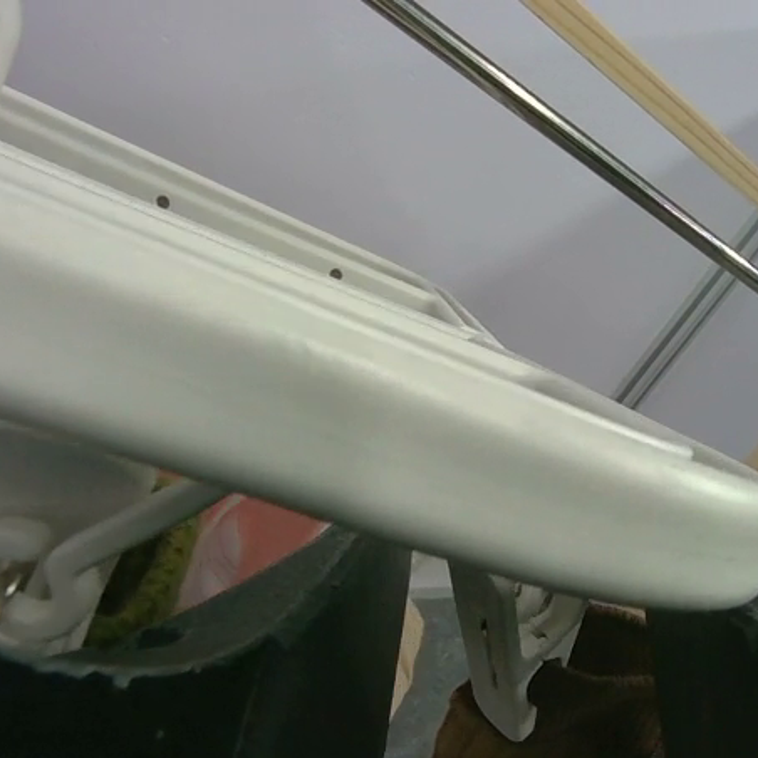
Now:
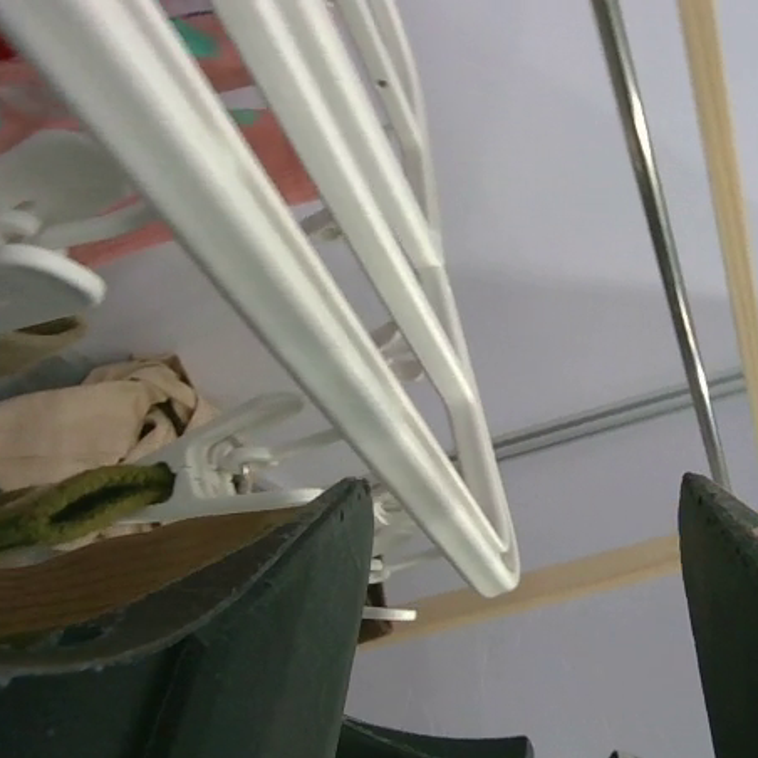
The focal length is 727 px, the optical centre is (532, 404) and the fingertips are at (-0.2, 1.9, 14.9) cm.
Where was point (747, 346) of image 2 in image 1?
[749, 188]
